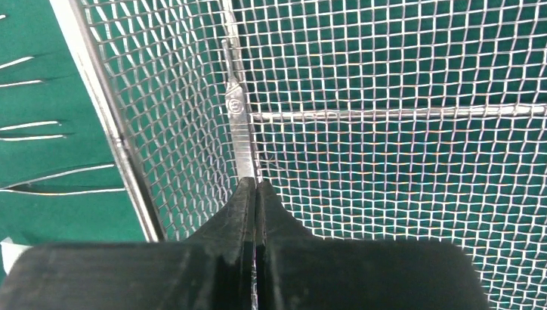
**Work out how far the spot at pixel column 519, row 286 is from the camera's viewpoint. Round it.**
17 centimeters

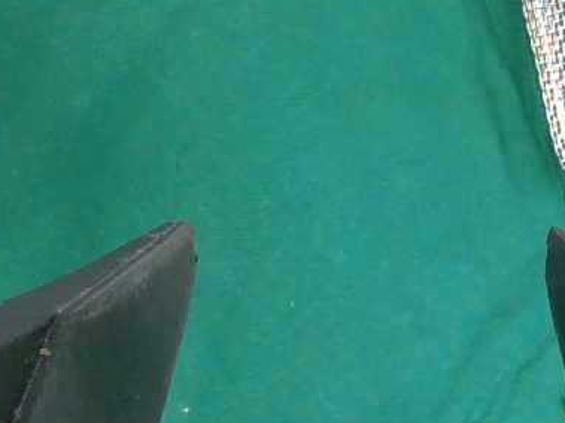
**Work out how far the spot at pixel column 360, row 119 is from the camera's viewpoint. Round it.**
31 centimeters

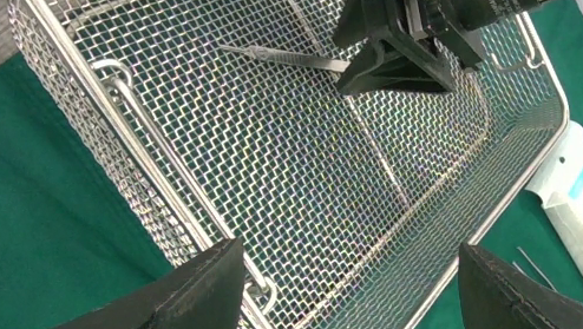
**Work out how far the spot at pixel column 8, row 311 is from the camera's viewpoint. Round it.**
24 centimeters

